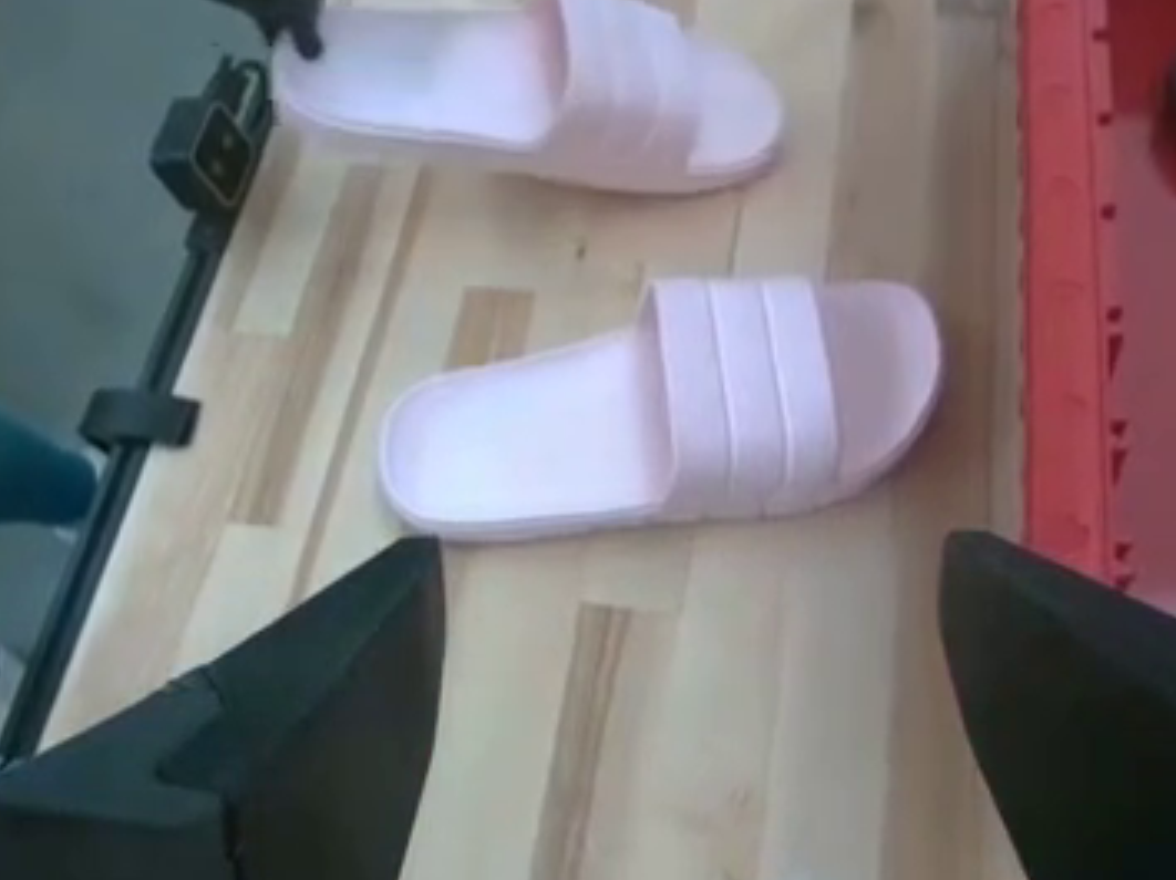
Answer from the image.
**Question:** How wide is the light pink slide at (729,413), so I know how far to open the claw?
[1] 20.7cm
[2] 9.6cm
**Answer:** [2] 9.6cm

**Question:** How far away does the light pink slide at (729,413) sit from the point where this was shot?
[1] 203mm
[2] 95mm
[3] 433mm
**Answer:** [3] 433mm

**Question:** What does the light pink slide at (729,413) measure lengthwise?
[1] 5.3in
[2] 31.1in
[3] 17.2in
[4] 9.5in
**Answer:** [4] 9.5in

